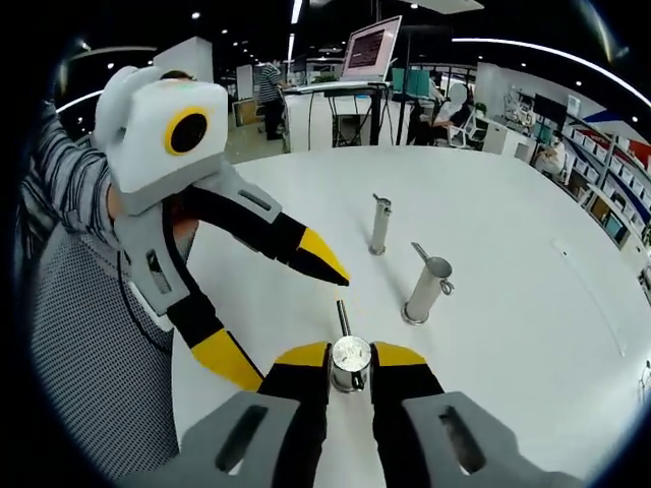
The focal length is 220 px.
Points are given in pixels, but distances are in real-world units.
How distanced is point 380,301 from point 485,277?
0.132 metres

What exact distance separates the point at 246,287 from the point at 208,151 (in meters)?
0.135

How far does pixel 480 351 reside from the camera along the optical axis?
14.4 cm

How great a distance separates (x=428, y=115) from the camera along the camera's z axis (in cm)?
182.1

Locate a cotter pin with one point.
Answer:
(343,316)

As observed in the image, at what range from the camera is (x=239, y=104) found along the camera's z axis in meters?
3.477

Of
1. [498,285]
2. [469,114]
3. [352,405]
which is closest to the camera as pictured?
[352,405]

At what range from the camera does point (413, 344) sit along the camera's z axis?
6.17 inches

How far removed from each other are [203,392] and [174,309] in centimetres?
9.9

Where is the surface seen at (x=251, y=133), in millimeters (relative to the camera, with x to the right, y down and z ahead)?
(-1708, -2279, 3578)

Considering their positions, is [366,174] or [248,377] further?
[366,174]

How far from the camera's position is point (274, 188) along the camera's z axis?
33.7 cm

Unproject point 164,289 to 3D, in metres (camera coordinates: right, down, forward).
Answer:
(-0.083, 0.019, 0.077)

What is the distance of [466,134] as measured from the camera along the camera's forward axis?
2500 mm

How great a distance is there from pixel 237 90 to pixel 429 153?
200.16 inches

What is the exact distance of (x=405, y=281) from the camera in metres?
0.204

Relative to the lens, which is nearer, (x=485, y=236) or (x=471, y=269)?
(x=471, y=269)

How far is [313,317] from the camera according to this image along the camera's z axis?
6.90 inches
